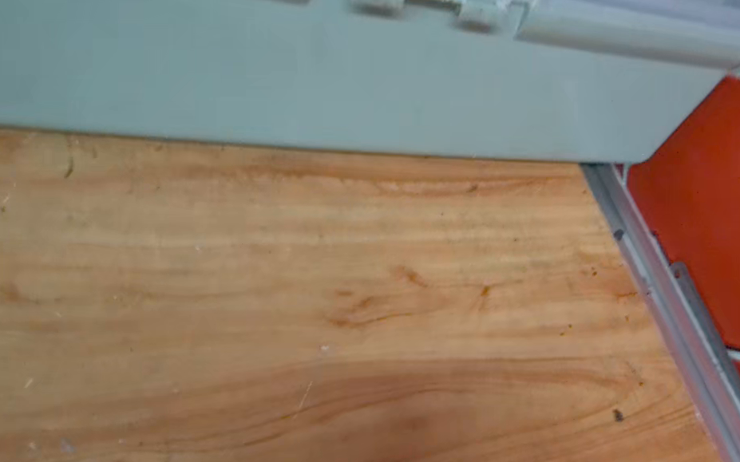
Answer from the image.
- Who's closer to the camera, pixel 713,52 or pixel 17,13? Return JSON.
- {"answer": "pixel 17,13"}
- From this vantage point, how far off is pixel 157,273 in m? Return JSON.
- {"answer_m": 0.26}
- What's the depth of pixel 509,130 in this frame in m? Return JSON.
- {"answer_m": 0.32}
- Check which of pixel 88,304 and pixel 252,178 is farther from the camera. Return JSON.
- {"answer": "pixel 252,178"}
